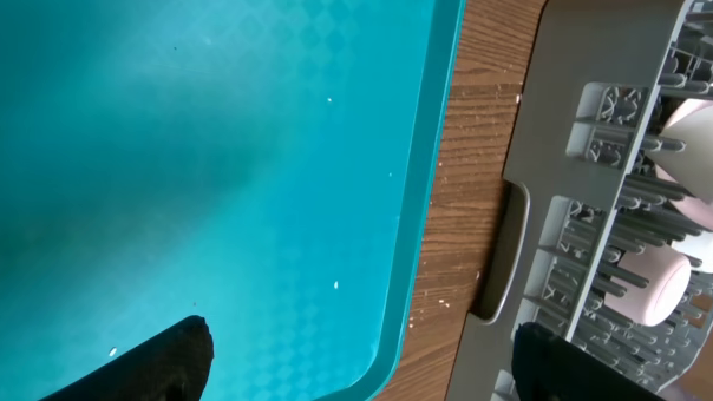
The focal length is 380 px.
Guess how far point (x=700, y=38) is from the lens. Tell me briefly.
Close to 35.8 centimetres.

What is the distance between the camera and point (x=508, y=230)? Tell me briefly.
Approximately 38.1 centimetres.

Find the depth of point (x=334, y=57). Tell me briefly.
24.2 centimetres, roughly.

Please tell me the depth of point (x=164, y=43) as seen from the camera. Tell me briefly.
Somewhere near 19.5 centimetres.

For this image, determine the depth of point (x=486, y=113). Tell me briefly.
33.3 centimetres, roughly.

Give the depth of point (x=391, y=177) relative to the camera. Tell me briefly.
Approximately 29.7 centimetres.

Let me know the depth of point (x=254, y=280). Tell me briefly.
About 26.4 centimetres.

